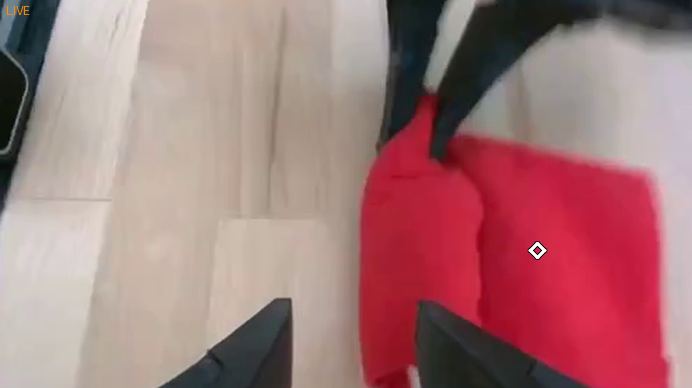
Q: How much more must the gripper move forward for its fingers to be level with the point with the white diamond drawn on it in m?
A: 0.083 m.
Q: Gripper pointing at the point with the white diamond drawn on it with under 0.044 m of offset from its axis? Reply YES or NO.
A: NO.
